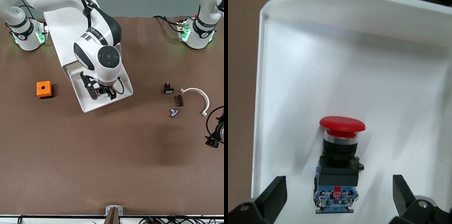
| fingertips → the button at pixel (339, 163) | 1.7 cm |
